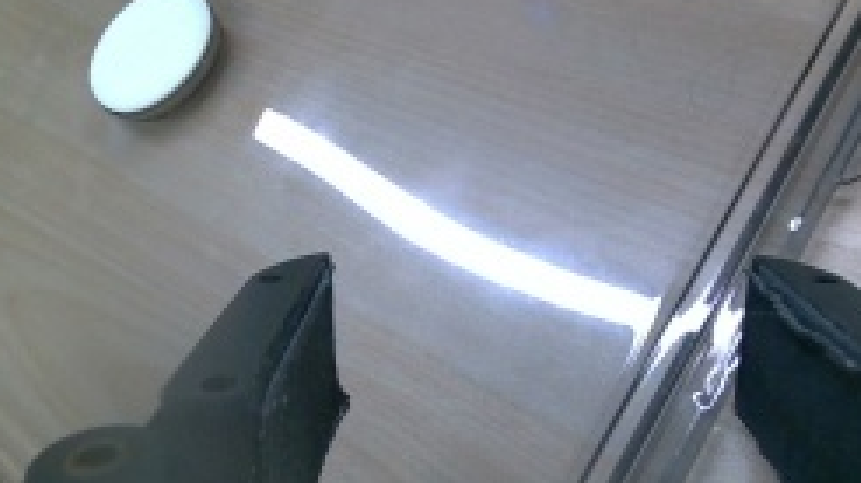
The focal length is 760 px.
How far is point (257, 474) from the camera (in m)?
0.07
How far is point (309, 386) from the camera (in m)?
0.09
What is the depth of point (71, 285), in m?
0.18
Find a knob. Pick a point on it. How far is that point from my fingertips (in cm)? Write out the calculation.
Where the fingertips would meet: pixel (530, 320), depth ≈ 11.2 cm
Knob: pixel (152, 50), depth ≈ 18.4 cm
Ahead = object depth - fingertip depth = 18.4 - 11.2 = 7.2 cm
Right of the fingertips ≈ -8.6 cm
Down from the fingertips ≈ -6.0 cm
Total distance = √(ahead² + right² + down²) = √(7.2² + (-8.6)² + (-6.0)²) = 12.7 cm
